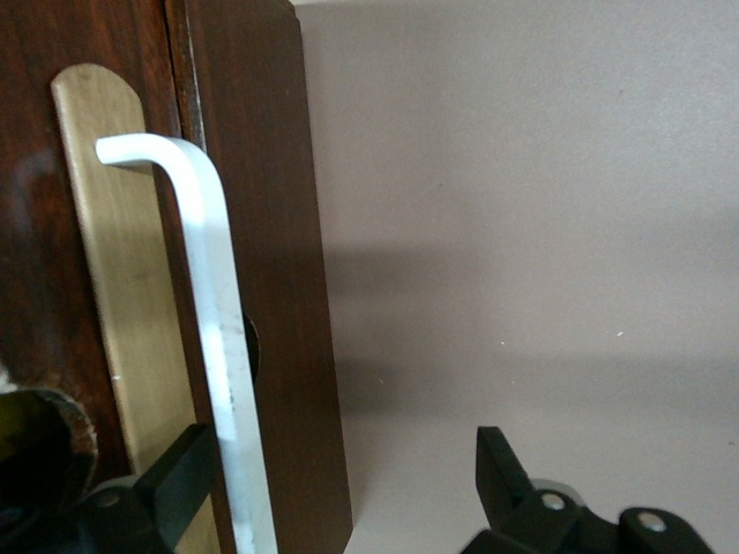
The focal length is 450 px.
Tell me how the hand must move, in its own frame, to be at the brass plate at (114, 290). Left: 6 centimeters, up: 6 centimeters and back: 3 centimeters
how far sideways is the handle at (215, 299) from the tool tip Left: 3 centimeters
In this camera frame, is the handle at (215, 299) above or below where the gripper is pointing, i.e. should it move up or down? Up
